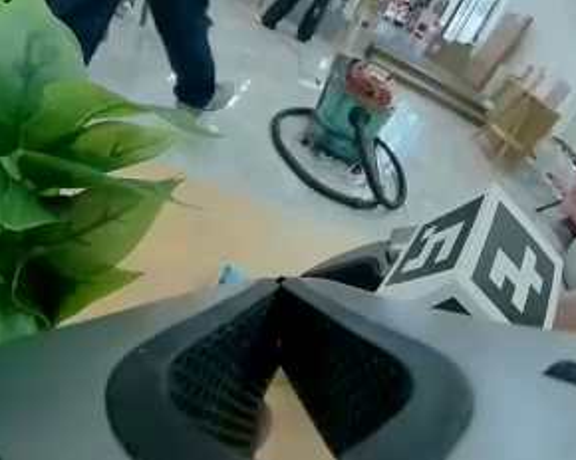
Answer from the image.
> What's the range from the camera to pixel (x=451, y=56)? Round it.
Depth: 3.8 m.
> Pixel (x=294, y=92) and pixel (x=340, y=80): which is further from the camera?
pixel (x=294, y=92)
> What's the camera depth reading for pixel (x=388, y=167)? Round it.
Close to 1.5 m.
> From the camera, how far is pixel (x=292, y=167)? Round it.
Looks like 1.2 m.
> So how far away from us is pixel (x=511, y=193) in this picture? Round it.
2.1 m.
